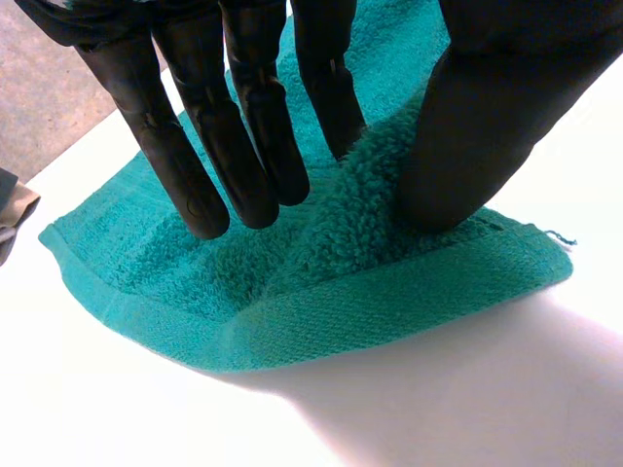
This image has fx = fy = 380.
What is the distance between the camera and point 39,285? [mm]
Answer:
I'd say 278 millimeters.
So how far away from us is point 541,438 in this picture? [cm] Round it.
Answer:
Point 541,438 sits about 11 centimeters away.
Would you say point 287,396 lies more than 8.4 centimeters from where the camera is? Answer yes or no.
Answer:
Yes.
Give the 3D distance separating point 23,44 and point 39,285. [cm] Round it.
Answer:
Just about 52 centimeters.
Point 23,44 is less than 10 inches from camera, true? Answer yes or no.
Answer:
No.
